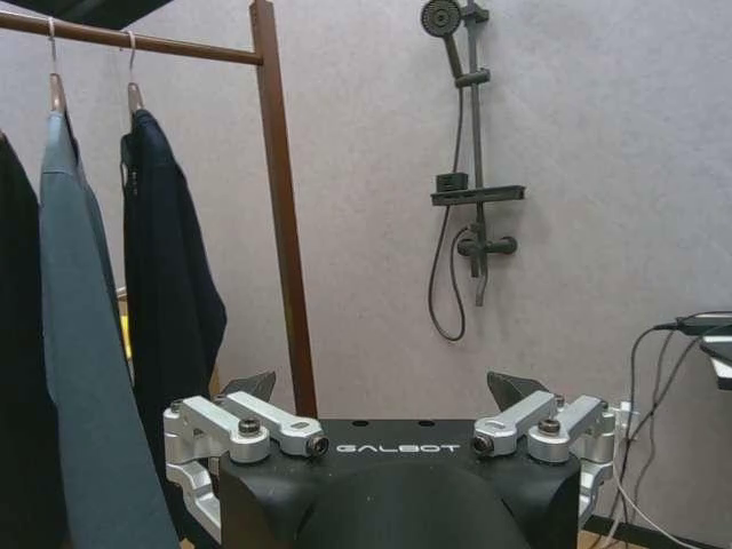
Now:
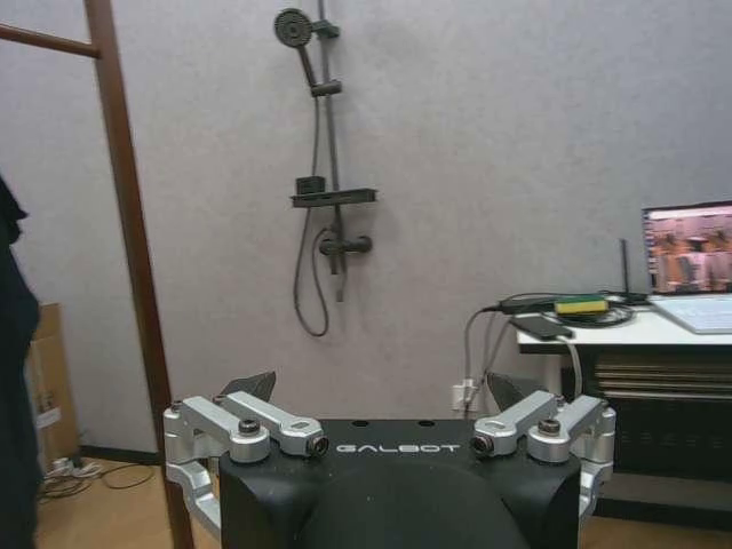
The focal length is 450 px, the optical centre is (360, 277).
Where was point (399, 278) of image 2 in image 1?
[547, 283]
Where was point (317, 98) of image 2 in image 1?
[462, 89]
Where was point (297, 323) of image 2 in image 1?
[431, 325]
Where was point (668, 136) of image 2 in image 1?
out of view
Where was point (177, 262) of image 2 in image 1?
[314, 258]
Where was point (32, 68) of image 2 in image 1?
[196, 79]
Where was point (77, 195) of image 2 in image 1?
[228, 192]
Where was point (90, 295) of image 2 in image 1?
[236, 285]
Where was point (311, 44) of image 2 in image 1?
[458, 31]
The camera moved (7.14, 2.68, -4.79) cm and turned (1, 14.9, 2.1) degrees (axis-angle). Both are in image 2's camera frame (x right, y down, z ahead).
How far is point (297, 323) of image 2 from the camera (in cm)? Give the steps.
In image 1: (431, 325)
Lens distortion: small
With the camera's turn undone = (431, 325) rotated by (-1, -14.9, -2.1) degrees = (315, 332)
Shift in x = 315 - 297 = 18 px
Pixels from centre = 315 - 360 = -45 px
Depth = (focal length × move right - pixels from centre × move ahead) / shift = (450 × 7.14 - (-45) × (-4.79)) / 18 = (3213 - 215.55) / 18 = 2997.45 / 18 = 166.5 cm
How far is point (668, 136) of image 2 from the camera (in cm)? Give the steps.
In image 1: out of view, so can't triangulate
Depth by eye ≈ 124.8 cm
